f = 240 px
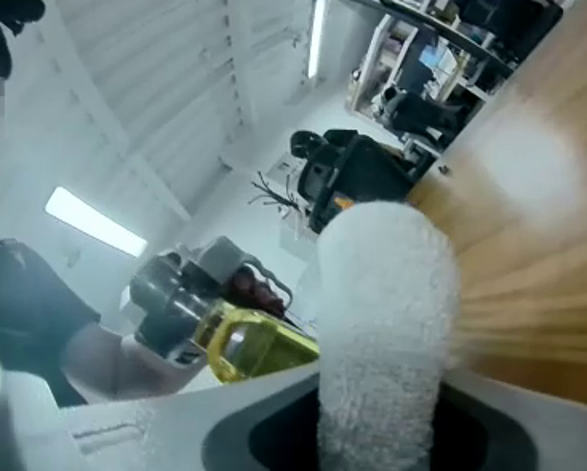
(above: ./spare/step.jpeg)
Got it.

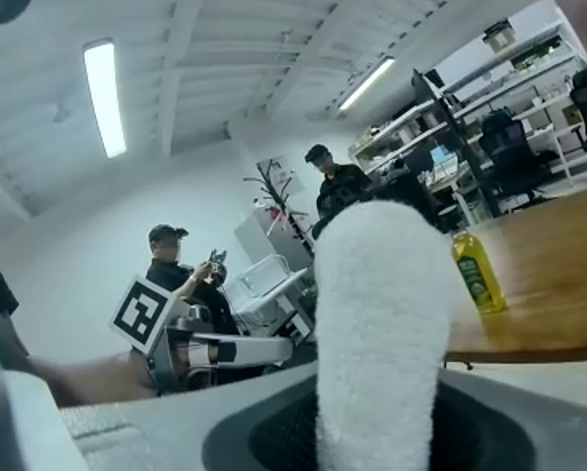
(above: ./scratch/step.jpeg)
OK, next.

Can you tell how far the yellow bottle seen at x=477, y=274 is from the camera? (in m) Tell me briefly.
0.30 m.
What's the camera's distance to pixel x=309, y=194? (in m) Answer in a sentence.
The depth is 3.48 m.
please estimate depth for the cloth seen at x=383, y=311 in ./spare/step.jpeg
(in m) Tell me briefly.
0.07 m, roughly.
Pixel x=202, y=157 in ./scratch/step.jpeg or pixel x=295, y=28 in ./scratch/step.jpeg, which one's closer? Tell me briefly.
Looks like pixel x=295, y=28 in ./scratch/step.jpeg.
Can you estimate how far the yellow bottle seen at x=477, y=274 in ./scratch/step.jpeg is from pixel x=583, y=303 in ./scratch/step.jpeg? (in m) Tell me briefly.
Straight line: 0.18 m.
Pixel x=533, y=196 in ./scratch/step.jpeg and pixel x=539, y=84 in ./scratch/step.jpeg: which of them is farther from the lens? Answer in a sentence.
Pixel x=539, y=84 in ./scratch/step.jpeg sits farther back.
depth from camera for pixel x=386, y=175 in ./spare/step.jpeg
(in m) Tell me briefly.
1.07 m from the camera.
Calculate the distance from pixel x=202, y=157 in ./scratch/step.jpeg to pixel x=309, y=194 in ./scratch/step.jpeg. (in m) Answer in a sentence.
It comes to 1.52 m.
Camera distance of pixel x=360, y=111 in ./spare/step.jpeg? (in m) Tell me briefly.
Close to 3.69 m.
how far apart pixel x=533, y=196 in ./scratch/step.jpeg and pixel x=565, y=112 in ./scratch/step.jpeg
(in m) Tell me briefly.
About 1.65 m apart.
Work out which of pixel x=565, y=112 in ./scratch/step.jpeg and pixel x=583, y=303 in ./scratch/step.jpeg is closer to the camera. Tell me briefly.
Going with pixel x=583, y=303 in ./scratch/step.jpeg.
